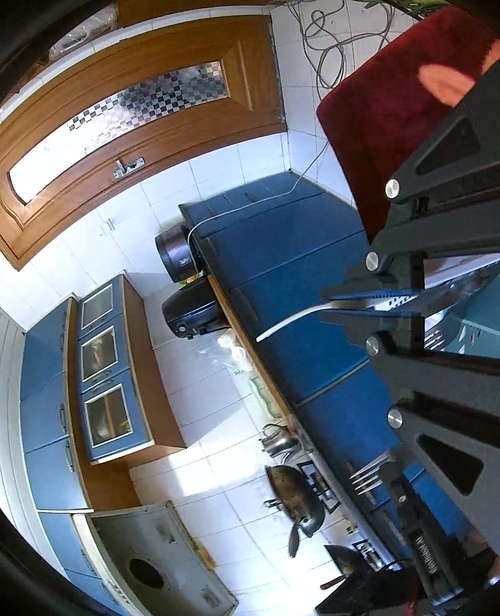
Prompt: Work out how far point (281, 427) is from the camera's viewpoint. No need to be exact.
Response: 91 cm

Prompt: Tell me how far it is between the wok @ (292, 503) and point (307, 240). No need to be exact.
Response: 97 cm

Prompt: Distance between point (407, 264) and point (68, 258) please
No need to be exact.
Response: 164 cm

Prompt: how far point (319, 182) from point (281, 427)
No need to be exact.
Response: 131 cm

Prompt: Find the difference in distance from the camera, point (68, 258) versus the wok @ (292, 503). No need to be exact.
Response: 53 cm

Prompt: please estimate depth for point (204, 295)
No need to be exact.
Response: 107 cm

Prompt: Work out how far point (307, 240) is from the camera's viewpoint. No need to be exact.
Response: 96 cm

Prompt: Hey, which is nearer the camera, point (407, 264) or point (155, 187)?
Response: point (407, 264)

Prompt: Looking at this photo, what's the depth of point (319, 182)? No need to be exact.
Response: 123 cm

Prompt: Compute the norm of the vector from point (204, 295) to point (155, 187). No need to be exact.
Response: 70 cm

